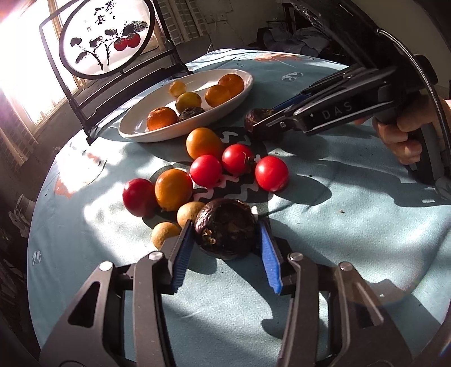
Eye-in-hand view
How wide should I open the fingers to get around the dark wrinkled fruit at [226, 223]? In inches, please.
1.6 in.
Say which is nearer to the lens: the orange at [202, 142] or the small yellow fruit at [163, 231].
The small yellow fruit.
